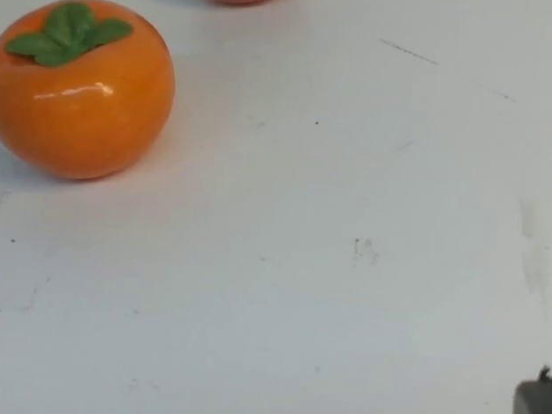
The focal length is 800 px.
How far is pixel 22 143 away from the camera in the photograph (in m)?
0.342

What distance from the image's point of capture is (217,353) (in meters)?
0.283

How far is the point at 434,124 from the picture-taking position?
374mm

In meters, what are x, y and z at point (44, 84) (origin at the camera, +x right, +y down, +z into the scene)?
(-0.093, -0.049, 0.331)

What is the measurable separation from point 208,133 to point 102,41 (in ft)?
0.221

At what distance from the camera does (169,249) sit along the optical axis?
327 millimetres

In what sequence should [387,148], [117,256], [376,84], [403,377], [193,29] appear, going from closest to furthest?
[403,377]
[117,256]
[387,148]
[376,84]
[193,29]

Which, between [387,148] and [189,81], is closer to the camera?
[387,148]

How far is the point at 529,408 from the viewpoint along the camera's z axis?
0.100 meters

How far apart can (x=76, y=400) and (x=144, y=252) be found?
0.240ft

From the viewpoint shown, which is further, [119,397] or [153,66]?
[153,66]

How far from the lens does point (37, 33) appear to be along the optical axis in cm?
35.7

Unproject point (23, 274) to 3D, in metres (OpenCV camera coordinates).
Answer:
(-0.101, 0.027, 0.326)

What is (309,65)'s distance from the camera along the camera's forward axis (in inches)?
16.71

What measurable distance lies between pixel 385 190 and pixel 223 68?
0.442 feet

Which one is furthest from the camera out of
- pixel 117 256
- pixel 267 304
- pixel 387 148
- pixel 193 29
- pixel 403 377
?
pixel 193 29

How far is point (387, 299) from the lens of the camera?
29.3 centimetres

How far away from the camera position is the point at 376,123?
37.9cm

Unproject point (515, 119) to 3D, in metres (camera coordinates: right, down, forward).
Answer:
(0.111, -0.041, 0.369)

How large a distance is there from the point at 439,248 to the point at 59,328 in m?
0.147

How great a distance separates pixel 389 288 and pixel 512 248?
5.2 cm

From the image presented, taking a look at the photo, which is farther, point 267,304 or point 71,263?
point 71,263

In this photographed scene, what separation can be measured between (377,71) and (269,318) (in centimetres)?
17.2
